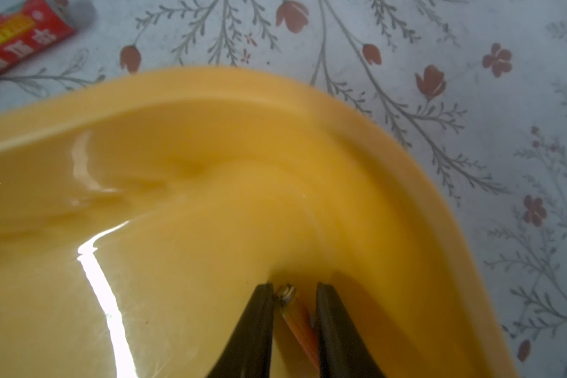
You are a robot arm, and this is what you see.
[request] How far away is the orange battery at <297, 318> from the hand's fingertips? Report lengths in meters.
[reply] 0.011 meters
